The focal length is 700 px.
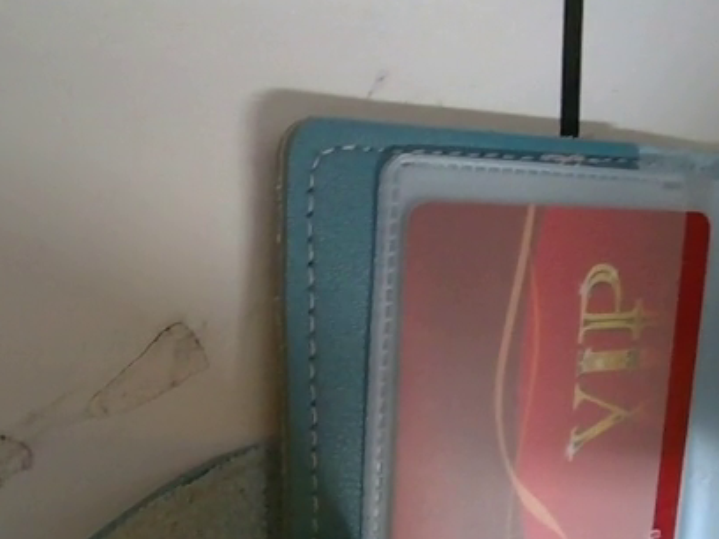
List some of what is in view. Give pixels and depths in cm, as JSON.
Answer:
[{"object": "red credit card", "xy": [552, 418], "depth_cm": 10.0}]

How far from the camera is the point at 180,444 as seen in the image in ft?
0.279

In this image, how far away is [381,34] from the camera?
0.308 feet

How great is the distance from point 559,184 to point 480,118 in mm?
15

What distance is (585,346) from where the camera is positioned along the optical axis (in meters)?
0.102

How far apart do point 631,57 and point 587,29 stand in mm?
10

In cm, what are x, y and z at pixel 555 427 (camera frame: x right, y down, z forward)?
(2.9, 2.3, 10.1)

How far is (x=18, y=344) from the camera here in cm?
7.6

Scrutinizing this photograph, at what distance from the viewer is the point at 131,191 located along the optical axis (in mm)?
81

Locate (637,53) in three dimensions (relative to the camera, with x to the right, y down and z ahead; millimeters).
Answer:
(44, -34, 115)

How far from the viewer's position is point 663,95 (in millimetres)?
118

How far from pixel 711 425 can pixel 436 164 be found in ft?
0.225

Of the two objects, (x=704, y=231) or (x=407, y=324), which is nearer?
(x=407, y=324)

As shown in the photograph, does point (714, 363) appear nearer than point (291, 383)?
No

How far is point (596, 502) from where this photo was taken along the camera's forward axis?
0.106 meters

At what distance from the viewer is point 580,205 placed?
0.100 metres

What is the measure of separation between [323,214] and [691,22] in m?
0.077
